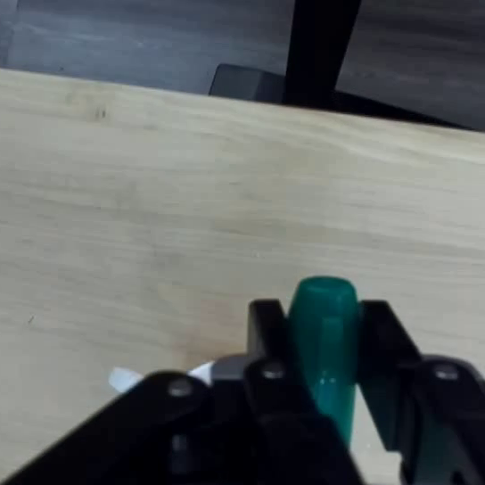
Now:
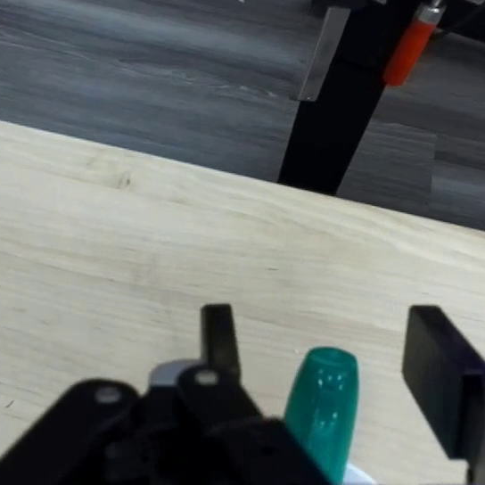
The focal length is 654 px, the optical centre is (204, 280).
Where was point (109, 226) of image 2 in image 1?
[91, 159]
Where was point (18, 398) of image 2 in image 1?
[36, 314]
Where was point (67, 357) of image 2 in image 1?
[69, 278]
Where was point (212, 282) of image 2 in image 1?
[184, 200]
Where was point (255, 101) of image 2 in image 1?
out of view
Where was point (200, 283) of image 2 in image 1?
[173, 203]
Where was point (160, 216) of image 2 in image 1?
[134, 144]
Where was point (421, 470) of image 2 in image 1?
hidden
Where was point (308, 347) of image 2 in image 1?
[267, 250]
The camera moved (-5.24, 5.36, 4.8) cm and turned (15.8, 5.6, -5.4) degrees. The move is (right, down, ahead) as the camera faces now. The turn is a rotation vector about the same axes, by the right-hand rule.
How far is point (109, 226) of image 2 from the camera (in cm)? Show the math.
In image 1: (91, 159)
Lens distortion: small
Corrected for the turn = (91, 159) rotated by (-15.8, -5.6, 5.4) degrees = (29, 327)
Parallax in y = 327 - 226 = 101 px
Pixels from centre = 327 - 280 = 47 px
Depth = (focal length * move down - pixels from centre * move ahead) / parallax = (654 * 5.36 - 47 * 4.8) / 101 = (3505.44 - 225.6) / 101 = 3279.84 / 101 = 32.5 cm
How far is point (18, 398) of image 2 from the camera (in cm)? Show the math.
In image 1: (36, 314)
Lens distortion: small
Corrected for the turn = (36, 314) rotated by (-15.8, -5.6, 5.4) degrees = (-57, 485)
Parallax in y = 485 - 398 = 87 px
Pixels from centre = 485 - 280 = 205 px
Depth = (focal length * move down - pixels from centre * move ahead) / parallax = (654 * 5.36 - 205 * 4.8) / 87 = (3505.44 - 984) / 87 = 2521.44 / 87 = 29.0 cm
